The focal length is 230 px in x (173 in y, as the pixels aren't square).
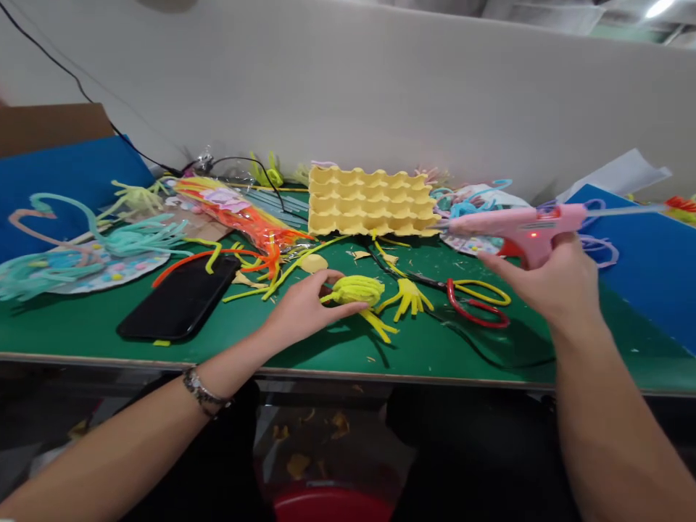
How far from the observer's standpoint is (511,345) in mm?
293

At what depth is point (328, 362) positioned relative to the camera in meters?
0.252

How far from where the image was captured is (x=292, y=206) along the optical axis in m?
0.538

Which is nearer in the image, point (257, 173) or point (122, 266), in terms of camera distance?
point (122, 266)

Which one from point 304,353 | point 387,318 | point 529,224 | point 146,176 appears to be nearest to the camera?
point 529,224

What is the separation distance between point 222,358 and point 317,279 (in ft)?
0.422

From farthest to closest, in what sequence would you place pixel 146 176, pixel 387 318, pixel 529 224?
pixel 146 176 → pixel 387 318 → pixel 529 224

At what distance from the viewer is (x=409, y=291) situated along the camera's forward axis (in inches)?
12.97

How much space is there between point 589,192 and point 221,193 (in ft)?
2.447

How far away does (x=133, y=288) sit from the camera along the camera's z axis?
0.983 feet

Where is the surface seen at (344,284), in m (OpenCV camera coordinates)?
(-0.004, 0.035, 0.264)

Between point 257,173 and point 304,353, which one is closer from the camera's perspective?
point 304,353

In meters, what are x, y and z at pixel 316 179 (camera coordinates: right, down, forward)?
(-0.065, -0.224, 0.471)

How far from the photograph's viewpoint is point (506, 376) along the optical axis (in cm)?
26.2

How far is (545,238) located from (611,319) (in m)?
0.330

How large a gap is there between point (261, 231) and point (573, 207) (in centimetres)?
36.6

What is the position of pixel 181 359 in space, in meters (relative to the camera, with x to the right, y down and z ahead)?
(-0.177, 0.138, 0.241)

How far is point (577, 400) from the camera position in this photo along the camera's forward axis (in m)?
0.201

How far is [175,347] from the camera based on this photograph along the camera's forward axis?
247 mm

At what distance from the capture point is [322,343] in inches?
10.64

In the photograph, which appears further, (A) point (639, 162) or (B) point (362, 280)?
(A) point (639, 162)

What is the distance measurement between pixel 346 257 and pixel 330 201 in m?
0.154

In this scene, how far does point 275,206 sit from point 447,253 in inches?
15.57
